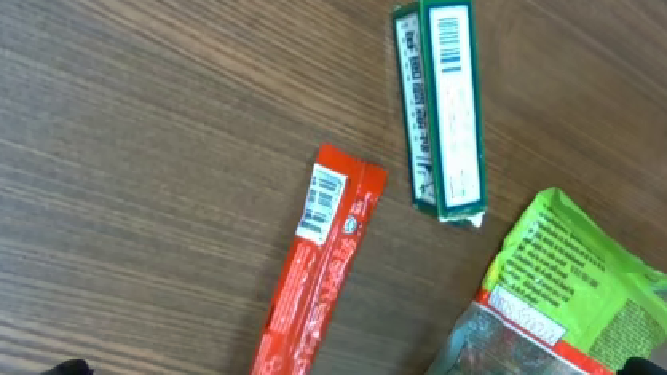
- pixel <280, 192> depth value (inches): 9.2
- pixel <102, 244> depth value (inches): 8.4
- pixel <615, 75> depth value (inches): 11.3
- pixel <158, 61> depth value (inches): 8.3
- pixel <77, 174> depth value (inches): 8.1
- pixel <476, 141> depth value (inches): 8.9
